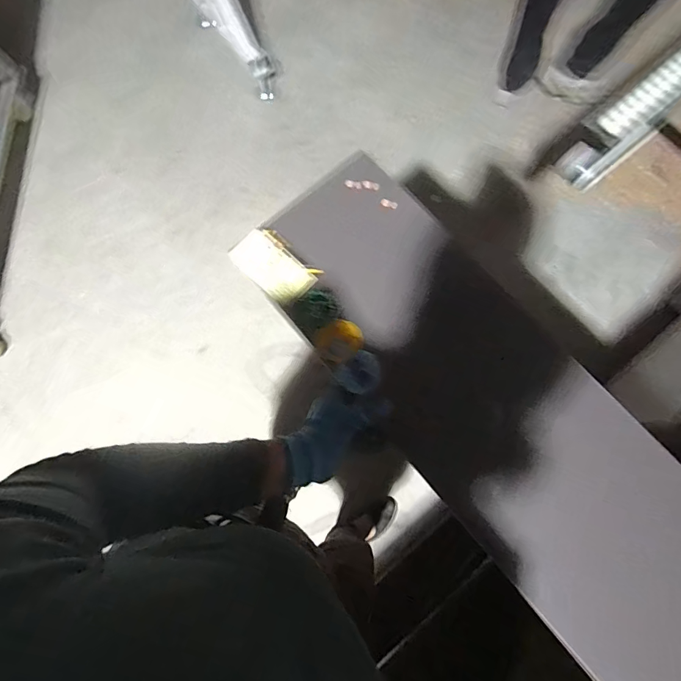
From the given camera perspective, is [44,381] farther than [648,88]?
Yes

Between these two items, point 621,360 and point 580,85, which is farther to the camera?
point 580,85

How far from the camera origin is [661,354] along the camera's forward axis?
1149 mm

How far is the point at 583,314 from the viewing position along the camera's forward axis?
1.508 metres

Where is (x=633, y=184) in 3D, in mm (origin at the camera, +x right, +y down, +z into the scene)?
(1178, -628, 1669)

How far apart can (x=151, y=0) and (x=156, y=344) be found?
4.713ft

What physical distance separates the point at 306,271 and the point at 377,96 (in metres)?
1.482

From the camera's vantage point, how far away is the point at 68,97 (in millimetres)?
1721

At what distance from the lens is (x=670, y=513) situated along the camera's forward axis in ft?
1.769

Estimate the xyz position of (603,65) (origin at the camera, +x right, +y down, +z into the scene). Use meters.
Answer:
(1.001, -1.045, 1.575)

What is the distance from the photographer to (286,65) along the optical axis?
1777mm

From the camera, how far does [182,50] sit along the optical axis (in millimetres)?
1762

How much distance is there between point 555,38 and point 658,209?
77.9cm

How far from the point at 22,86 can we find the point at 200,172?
2.558 feet

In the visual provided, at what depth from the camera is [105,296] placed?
159.3 cm

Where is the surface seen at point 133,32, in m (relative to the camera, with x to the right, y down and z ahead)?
(-0.872, -1.296, 1.745)

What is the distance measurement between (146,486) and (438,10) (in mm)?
2280

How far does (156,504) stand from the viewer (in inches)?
14.73

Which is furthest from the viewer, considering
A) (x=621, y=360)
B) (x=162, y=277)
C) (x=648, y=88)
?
(x=162, y=277)

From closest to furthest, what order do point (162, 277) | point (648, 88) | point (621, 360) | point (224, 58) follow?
point (648, 88) → point (621, 360) → point (162, 277) → point (224, 58)

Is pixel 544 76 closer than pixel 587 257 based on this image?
No

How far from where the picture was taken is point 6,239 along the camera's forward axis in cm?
161.9

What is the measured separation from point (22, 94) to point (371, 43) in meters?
1.464
